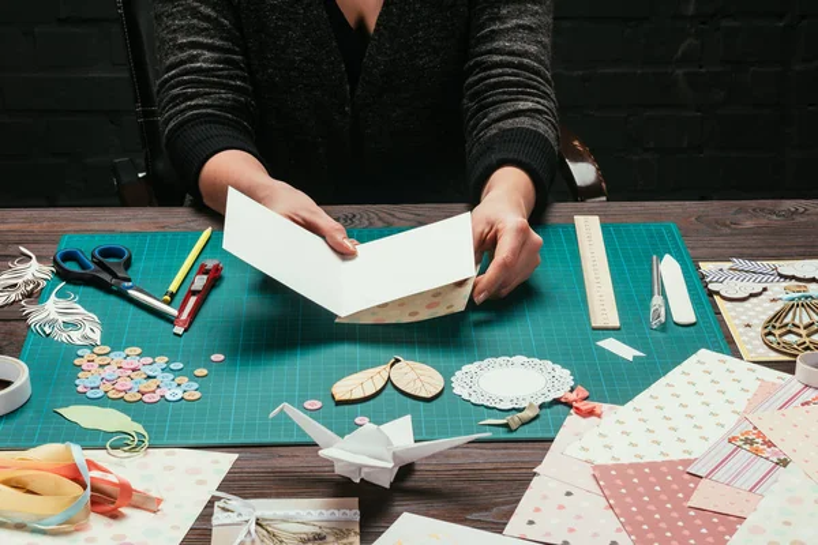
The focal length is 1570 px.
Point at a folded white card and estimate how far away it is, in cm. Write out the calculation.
Pixel: (363, 270)
Opposite edges: (224, 240), (469, 281)
Size in pixels = sqrt((469 - 224)**2 + (281 - 240)**2) = 248 px
True size ~ 22.5 cm
Distance = focal length * true size / size in pixels = 1570 * 22.5 / 248 = 142.4 cm
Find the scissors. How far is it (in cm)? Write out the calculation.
Pixel: (107, 273)
Opposite edges: (57, 251), (177, 312)
Size in pixels = sqrt((177 - 57)**2 + (312 - 251)**2) = 135 px
True size ~ 12.7 cm
Distance = focal length * true size / size in pixels = 1570 * 12.7 / 135 = 147.7 cm
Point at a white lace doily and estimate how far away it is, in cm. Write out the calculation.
Pixel: (511, 382)
Opposite edges: (451, 383), (573, 380)
Size in pixels = sqrt((573 - 451)**2 + (383 - 380)**2) = 122 px
True size ~ 10.1 cm
Distance = focal length * true size / size in pixels = 1570 * 10.1 / 122 = 130.0 cm
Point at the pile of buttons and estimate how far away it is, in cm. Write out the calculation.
Pixel: (132, 376)
Opposite edges: (74, 364), (198, 386)
Size in pixels = sqrt((198 - 74)**2 + (386 - 364)**2) = 126 px
True size ~ 10.5 cm
Distance = focal length * true size / size in pixels = 1570 * 10.5 / 126 = 130.8 cm
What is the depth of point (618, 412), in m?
1.265
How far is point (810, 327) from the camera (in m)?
1.387
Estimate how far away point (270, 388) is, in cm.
130.0
